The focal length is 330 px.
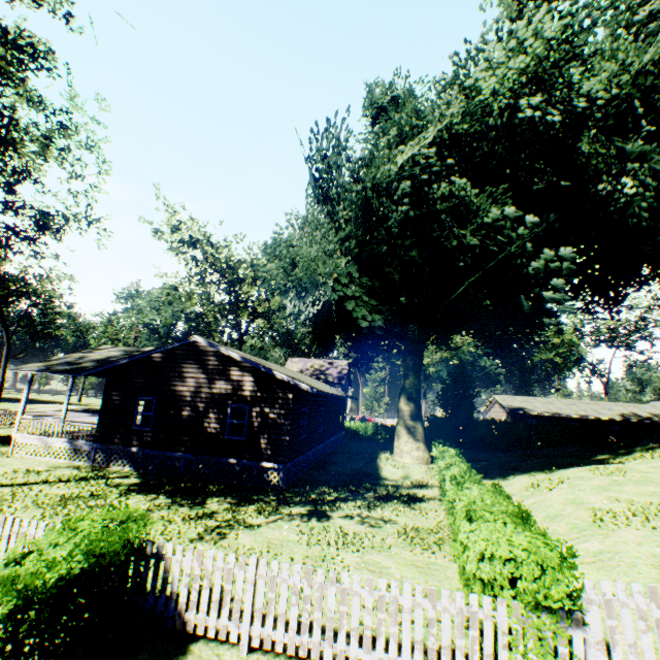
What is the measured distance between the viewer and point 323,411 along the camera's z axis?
2311cm

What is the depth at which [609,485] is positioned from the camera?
12.5 meters

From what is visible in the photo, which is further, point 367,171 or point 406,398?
point 406,398

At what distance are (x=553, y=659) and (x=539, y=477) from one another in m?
14.0

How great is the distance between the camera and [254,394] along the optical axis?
626 inches

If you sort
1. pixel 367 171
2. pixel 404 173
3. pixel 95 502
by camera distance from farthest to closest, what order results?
pixel 367 171 → pixel 404 173 → pixel 95 502

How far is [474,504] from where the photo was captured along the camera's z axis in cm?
692

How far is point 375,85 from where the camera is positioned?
21422 mm

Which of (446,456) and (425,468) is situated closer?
(446,456)

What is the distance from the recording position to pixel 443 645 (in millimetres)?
4832

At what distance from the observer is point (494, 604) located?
4.98 m

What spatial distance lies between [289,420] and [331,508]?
4254 mm

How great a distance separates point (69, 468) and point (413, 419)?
19.4 meters

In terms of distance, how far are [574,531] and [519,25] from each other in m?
16.3

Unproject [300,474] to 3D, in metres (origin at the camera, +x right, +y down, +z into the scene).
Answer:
(-1.59, 7.83, 17.83)

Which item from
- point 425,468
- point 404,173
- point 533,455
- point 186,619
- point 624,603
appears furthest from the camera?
point 533,455

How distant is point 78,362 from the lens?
63.3 feet

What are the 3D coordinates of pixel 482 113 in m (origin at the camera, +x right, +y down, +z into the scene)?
(6.37, -9.05, 13.82)

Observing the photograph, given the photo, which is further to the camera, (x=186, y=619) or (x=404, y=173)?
(x=404, y=173)

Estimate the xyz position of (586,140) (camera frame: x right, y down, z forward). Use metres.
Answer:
(12.39, -9.15, 15.96)

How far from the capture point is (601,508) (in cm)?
1059

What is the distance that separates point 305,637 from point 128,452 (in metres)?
14.9

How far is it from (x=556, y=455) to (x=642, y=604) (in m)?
23.7
